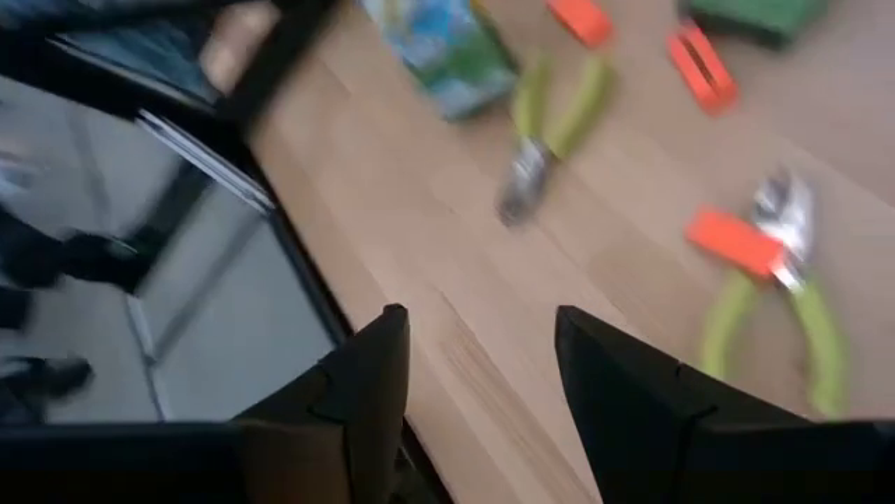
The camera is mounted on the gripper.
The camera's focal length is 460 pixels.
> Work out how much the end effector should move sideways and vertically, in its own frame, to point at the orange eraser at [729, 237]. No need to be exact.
Move the gripper 15 centimeters to the right and 3 centimeters down.
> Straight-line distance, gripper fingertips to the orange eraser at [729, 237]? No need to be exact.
The orange eraser at [729, 237] is 21 centimeters away.
